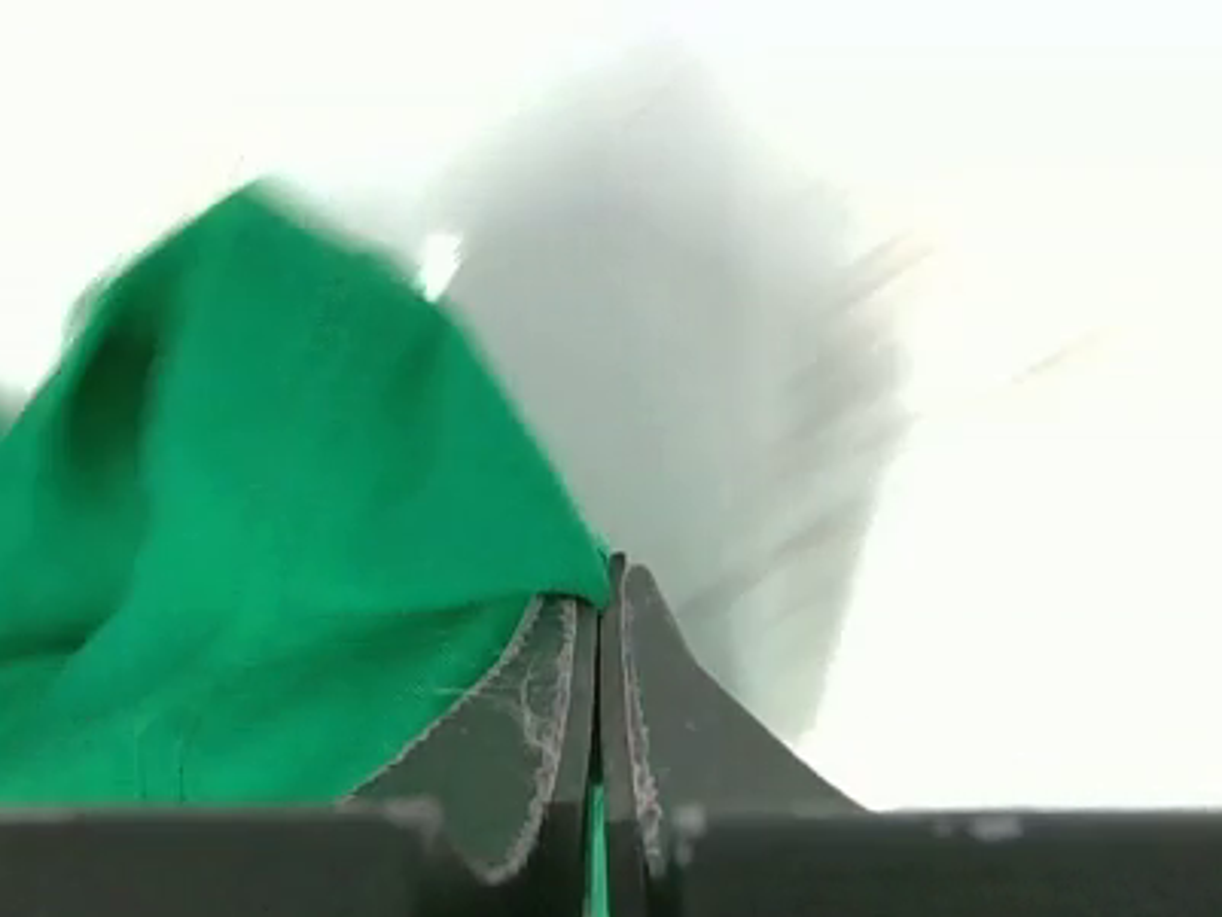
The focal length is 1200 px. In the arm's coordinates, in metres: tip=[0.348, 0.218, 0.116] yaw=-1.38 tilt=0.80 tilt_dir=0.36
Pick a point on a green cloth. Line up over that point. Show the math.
Green cloth: at (230, 516)
Going straight down, the gripper lands at: (689, 487)
Gap right in the picture ≈ -0.081 m
Gap up in the picture ≈ -0.002 m
Picture right, in the arm's axes = (cos(yaw), sin(yaw)) = (cos(-1.38), sin(-1.38)) = (0.190, -0.982)
Picture up, in the arm's axes = (-sin(yaw), cos(yaw)) = (0.982, 0.190)
Move = gap right × picture right + gap up × picture up = -0.081 × (0.190, -0.982) + (-0.002) × (0.982, 0.190) = (-0.017, 0.079) m
Target = tip + move = (0.348, 0.218) + (-0.017, 0.079) = (0.331, 0.297) m
Distance to move = √((-0.017)² + 0.079²) = 0.081 m
Lined up already (within 0.02 m)? 0.081 ≥ 0.02, so no
